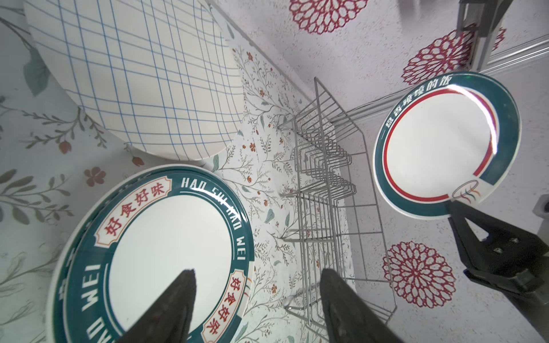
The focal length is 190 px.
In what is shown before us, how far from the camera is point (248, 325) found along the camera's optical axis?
0.28m

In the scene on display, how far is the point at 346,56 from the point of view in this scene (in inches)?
20.61

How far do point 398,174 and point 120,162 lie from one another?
33.1cm

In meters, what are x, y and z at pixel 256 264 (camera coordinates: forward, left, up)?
(0.310, 0.008, -0.143)

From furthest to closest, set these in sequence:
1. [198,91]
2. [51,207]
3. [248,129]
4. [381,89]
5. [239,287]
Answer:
[381,89]
[248,129]
[198,91]
[239,287]
[51,207]

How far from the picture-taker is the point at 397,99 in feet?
2.18

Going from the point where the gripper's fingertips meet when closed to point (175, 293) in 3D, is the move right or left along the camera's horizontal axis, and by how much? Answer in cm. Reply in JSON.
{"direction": "left", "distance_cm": 3.2}

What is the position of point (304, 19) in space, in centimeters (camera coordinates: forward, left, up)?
(42.7, -9.6, 31.3)

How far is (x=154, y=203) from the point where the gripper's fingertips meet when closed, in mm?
148

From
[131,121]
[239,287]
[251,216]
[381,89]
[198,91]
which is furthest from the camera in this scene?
[381,89]

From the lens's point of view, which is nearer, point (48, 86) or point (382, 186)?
point (48, 86)

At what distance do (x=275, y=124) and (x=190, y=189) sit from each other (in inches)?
10.68

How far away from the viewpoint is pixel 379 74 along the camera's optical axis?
0.59m

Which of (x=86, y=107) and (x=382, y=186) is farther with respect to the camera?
(x=382, y=186)

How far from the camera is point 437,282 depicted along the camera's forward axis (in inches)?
21.72

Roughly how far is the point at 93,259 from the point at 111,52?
0.622ft

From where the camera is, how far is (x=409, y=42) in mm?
489

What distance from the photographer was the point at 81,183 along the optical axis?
16.8 centimetres

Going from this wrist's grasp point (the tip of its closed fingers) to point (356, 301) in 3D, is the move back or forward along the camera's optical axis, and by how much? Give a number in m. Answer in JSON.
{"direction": "back", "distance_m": 0.022}

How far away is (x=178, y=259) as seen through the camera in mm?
215

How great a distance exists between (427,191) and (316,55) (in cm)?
41.8

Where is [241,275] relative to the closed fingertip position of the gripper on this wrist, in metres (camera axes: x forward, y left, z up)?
(0.155, 0.026, -0.079)

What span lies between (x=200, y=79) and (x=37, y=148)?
194mm

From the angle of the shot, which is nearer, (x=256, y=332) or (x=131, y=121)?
(x=131, y=121)

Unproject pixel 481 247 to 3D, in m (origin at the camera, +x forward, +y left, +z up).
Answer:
(0.233, -0.268, -0.088)

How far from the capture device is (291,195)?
1.284ft

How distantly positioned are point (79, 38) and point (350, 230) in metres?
0.73
